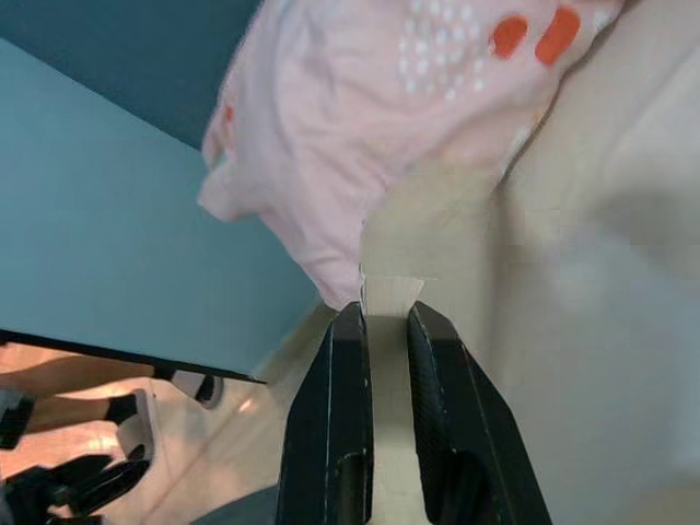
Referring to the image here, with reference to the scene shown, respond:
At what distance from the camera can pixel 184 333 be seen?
2.948 ft

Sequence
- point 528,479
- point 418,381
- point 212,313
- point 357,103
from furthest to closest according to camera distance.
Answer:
point 212,313
point 357,103
point 418,381
point 528,479

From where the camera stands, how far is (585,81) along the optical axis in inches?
12.75

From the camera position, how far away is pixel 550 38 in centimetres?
29.9

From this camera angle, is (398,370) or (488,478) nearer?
(488,478)

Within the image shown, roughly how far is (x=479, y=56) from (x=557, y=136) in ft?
0.294

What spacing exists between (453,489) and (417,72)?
0.275 m

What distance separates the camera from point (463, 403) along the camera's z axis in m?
0.075

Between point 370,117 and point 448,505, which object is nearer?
point 448,505

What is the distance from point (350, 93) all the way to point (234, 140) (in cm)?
15.5

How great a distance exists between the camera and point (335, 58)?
0.305 m

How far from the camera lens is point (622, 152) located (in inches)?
11.31

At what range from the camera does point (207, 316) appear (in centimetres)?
90.1

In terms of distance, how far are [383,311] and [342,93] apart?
0.235 metres

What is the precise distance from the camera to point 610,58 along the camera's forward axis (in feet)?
1.034

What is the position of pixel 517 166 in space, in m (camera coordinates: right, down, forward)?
(0.127, -0.067, 0.333)

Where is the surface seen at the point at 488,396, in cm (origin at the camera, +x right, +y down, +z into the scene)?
(2.4, 2.4, 7.6)

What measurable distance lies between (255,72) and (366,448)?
1.211 feet

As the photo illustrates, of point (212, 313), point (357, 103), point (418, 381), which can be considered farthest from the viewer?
point (212, 313)

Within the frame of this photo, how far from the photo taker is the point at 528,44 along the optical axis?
0.295 metres

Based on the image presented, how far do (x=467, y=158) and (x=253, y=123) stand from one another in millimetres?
180

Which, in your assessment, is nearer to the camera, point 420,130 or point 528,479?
point 528,479

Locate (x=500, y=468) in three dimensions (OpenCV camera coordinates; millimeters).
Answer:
(22, 31, 65)
